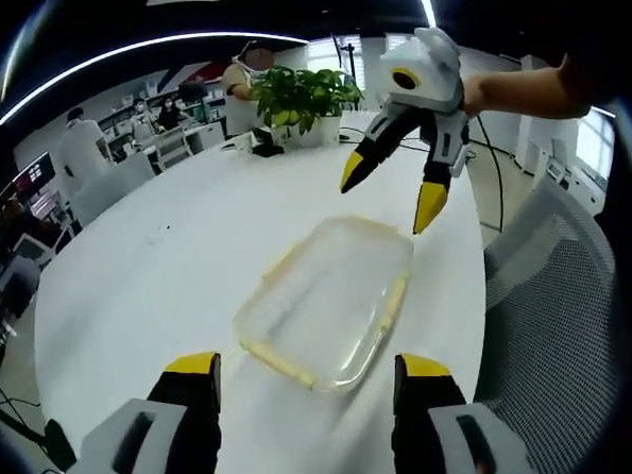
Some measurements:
the potted plant at 305,94 z distance from camera: 63.1 cm
more distant of the white table at 152,299 / the surface at 370,187: The surface at 370,187
the surface at 283,111 / the potted plant at 305,94 distance: 9.5 cm
greater camera distance (the surface at 283,111, the surface at 186,353): The surface at 283,111
depth reading for the surface at 190,394: 5.9 cm
the surface at 255,435 or the surface at 265,88 farther away: The surface at 265,88
